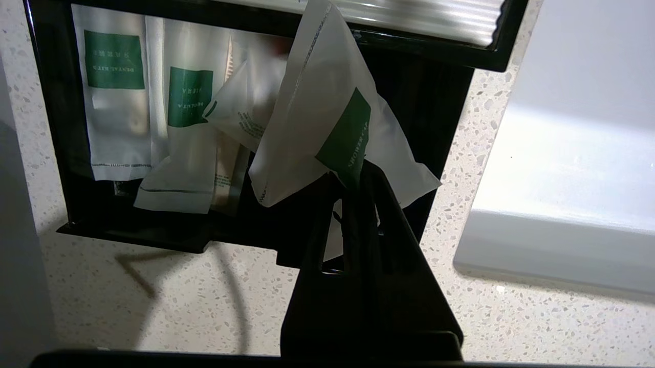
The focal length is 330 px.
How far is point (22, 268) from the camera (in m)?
0.270
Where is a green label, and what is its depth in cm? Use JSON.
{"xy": [112, 58], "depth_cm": 17.6}
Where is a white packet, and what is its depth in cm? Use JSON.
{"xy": [110, 29], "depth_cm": 17.1}
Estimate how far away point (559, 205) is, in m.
0.244
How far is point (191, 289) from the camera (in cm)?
27.0
